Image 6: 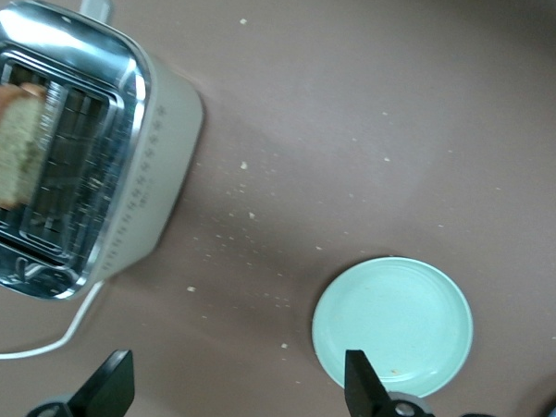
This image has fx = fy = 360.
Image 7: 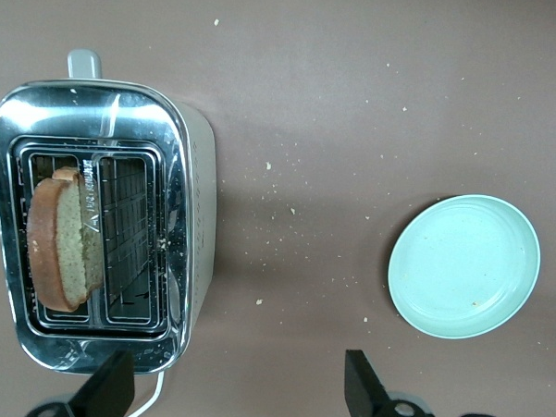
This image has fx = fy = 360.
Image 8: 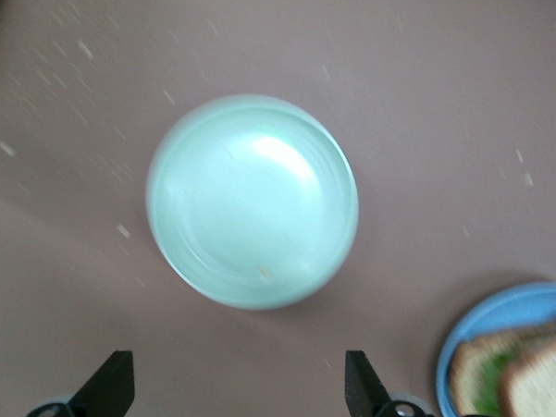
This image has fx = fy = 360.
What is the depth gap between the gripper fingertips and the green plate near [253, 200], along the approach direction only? Still 0.207 m.
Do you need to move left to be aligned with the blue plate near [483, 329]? nope
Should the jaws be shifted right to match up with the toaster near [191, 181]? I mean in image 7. nope
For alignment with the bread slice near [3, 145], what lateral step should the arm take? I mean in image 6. About 0.188 m left.
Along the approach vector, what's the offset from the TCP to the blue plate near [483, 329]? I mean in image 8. 0.192 m forward.
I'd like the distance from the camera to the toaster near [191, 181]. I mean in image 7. Looks like 0.283 m.
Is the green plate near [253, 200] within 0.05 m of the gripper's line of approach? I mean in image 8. nope
